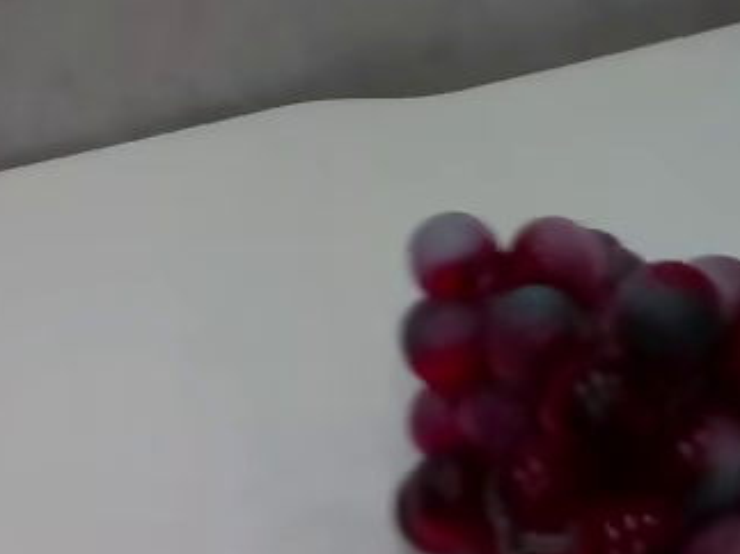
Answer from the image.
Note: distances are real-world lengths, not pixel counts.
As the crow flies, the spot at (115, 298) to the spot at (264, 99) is 13.3 centimeters.
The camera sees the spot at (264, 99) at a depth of 52.8 centimeters.
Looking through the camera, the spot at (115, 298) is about 42.4 centimeters away.
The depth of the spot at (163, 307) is 41.5 centimeters.
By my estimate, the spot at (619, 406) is 26.4 centimeters from the camera.
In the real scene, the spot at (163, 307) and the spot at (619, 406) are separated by 18.7 centimeters, point to point.
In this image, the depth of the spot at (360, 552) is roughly 30.8 centimeters.
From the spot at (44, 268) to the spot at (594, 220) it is 17.4 centimeters.
